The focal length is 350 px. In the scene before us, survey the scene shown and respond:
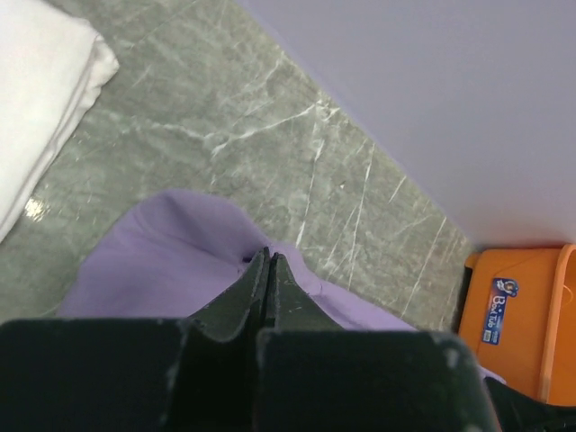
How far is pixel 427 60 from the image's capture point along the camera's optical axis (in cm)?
36.9

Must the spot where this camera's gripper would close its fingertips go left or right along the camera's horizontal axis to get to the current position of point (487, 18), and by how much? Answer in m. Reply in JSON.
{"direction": "right", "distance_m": 0.183}

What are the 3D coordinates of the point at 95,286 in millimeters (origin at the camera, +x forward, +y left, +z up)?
(288, 157, -56)

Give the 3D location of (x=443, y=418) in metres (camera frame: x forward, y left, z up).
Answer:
(0.029, -0.013, -0.016)

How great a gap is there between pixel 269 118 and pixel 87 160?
7.76 inches

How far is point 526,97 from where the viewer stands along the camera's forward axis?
14.47 inches

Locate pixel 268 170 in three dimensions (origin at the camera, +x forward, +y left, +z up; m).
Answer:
(0.402, 0.021, 0.054)

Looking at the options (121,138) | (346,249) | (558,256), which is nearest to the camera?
(121,138)

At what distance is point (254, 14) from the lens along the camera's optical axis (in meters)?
0.389

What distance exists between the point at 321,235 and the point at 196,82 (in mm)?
232

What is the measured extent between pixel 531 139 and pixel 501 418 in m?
0.367

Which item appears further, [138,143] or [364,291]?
[364,291]

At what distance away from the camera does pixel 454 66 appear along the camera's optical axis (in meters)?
0.363

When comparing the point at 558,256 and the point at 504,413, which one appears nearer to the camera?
the point at 504,413

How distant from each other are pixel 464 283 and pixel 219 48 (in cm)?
62.9

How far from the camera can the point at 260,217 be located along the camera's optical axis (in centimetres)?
39.5

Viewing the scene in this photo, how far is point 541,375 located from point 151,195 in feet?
1.954

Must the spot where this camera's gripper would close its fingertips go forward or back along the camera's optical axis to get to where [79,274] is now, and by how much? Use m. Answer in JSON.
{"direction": "forward", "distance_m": 0.132}

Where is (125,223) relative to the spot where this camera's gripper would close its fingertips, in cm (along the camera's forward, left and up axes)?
(15.4, 13.4, 1.3)

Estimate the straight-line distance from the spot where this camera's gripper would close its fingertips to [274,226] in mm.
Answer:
257

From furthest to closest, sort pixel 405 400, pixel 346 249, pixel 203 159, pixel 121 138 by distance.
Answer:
1. pixel 346 249
2. pixel 203 159
3. pixel 121 138
4. pixel 405 400

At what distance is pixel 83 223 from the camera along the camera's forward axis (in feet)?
0.934

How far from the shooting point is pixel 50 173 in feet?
0.890

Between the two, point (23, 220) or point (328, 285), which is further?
point (328, 285)

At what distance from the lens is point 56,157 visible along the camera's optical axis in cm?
27.1

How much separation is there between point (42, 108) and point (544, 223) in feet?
2.261

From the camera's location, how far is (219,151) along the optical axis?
0.363 meters
